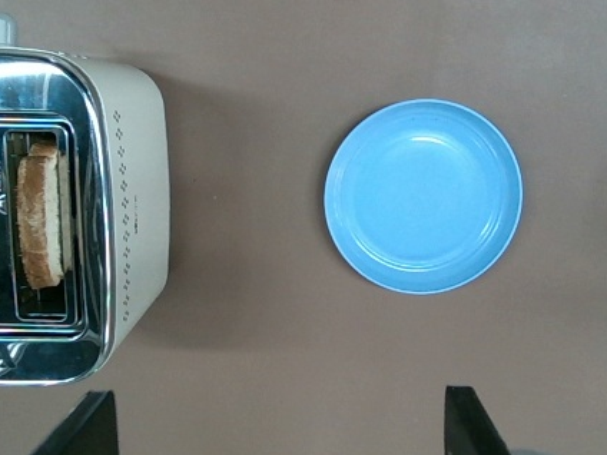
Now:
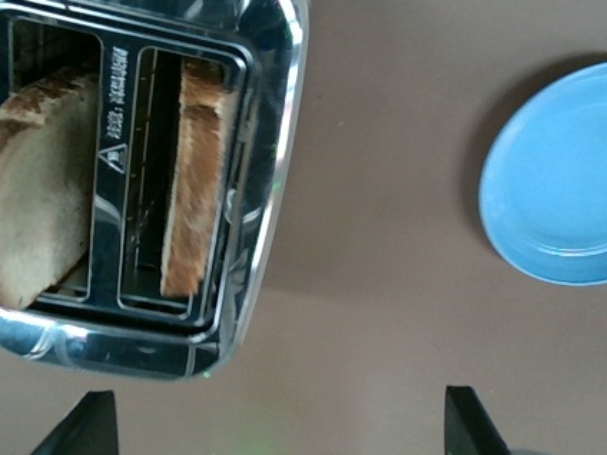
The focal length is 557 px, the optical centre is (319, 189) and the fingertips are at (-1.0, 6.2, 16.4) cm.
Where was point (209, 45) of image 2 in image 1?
[43, 122]
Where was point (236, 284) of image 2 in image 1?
[95, 285]
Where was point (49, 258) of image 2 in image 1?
out of view
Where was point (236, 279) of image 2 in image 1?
[95, 282]
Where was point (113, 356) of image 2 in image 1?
[21, 363]
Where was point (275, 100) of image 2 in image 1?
[87, 147]
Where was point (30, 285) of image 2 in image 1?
out of view
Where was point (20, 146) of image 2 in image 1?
out of view
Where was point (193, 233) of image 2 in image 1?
[32, 227]
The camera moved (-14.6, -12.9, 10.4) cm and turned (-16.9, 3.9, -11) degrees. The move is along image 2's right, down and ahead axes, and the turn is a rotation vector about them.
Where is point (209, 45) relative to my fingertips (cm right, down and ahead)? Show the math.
Match in image 1: (43, 122)
Lens distortion: small
With the camera's turn undone = (43, 122) rotated by (16.9, -3.9, 11) degrees = (0, -127)
Shift in x = 0 - 209 = -209 px
Pixels from centre = 0 - 319 = -319 px
Depth = (focal length * move right - pixels from centre * move ahead) / shift = (557 * (-14.6) - (-319) * 10.4) / (-209) = (-8132.2 - (-3317.6)) / (-209) = -4814.6 / (-209) = 23.0 cm
Right of the camera = (x - centre x) * depth / focal length = (209 - 319) * 23.0 / 557 = -4.5 cm
Down from the camera = (y - centre y) * depth / focal length = (45 - 189) * 23.0 / 557 = -5.9 cm
From the fingertips = (right, down, depth) - fingertips = (-4.5, -5.9, 23.0) - (-1.0, 6.2, 16.4) = (-3.5, -12.1, 6.6) cm
Would the fingertips close on that exact spot? no
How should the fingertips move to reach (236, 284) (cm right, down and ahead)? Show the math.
Match in image 1: (95, 285)
Lens distortion: small
With the camera's turn undone = (95, 285) rotated by (16.9, -3.9, 11) degrees = (50, 71)
Shift in y = 71 - 284 = -213 px
Pixels from centre = 71 - 189 = -118 px
Depth = (focal length * move down - pixels from centre * move ahead) / shift = (557 * (-12.9) - (-118) * 10.4) / (-213) = (-7185.3 - (-1227.2)) / (-213) = -5958.1 / (-213) = 28.0 cm
Right of the camera = (x - centre x) * depth / focal length = (236 - 319) * 28.0 / 557 = -4.2 cm
Down from the camera = (y - centre y) * depth / focal length = (284 - 189) * 28.0 / 557 = 4.8 cm
From the fingertips = (right, down, depth) - fingertips = (-4.2, 4.8, 28.0) - (-1.0, 6.2, 16.4) = (-3.2, -1.4, 11.6) cm
Would the fingertips close on that exact spot? no
